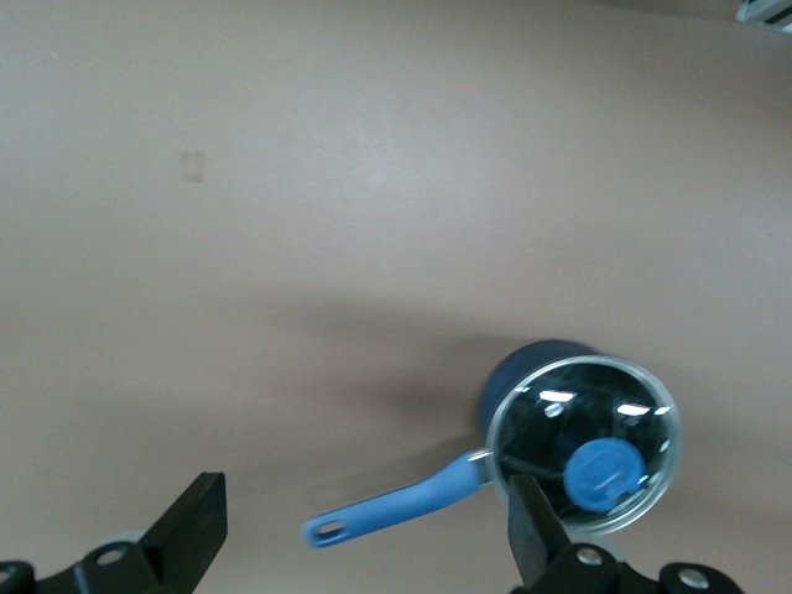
Starting at the gripper's fingertips, how far do you go along each camera axis (x right, y down, z forward) to get to the handle? Answer in inches as x, y, z.
(0.3, 4.6, 10.0)

